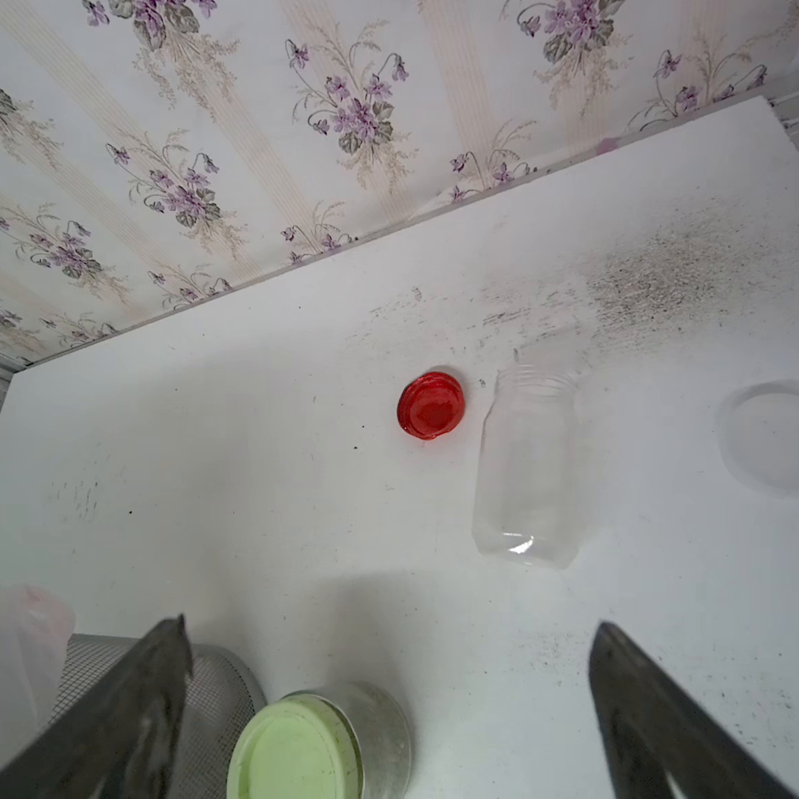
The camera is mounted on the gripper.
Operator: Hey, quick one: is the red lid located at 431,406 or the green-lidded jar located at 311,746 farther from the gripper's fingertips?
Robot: the red lid
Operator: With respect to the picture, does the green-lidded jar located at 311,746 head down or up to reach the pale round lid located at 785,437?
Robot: up
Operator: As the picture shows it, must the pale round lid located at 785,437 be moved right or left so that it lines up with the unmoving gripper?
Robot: left
